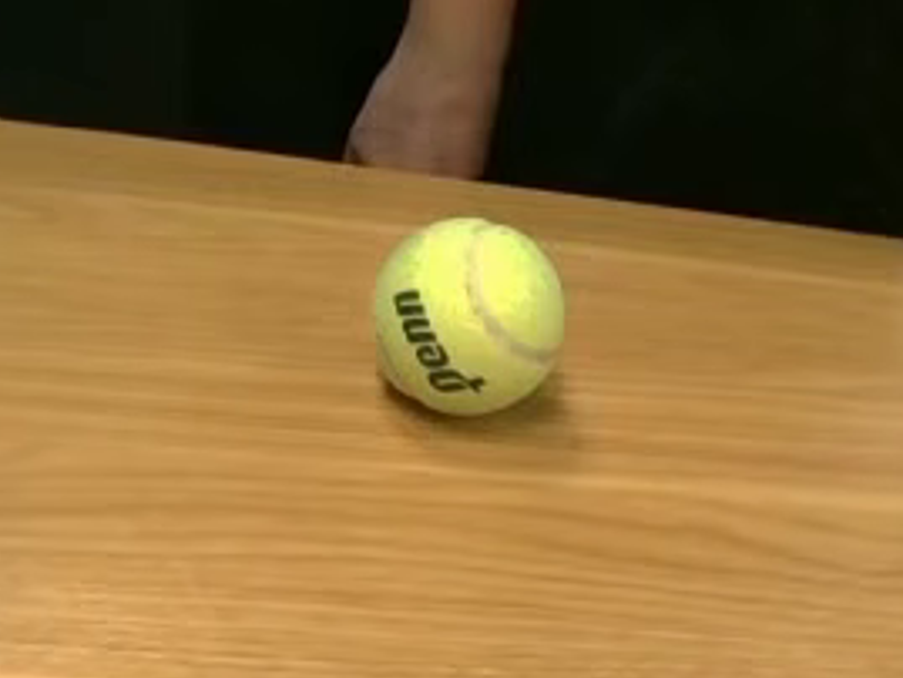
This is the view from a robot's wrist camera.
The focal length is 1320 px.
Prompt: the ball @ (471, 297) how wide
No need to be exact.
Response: approximately 6 cm

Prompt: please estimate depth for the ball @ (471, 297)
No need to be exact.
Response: approximately 41 cm

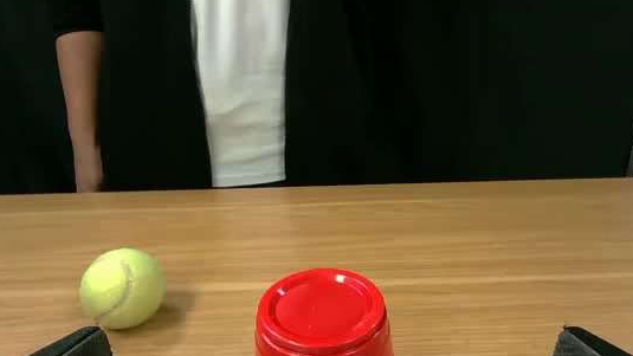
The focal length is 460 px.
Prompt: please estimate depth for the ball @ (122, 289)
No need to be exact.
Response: approximately 36 cm

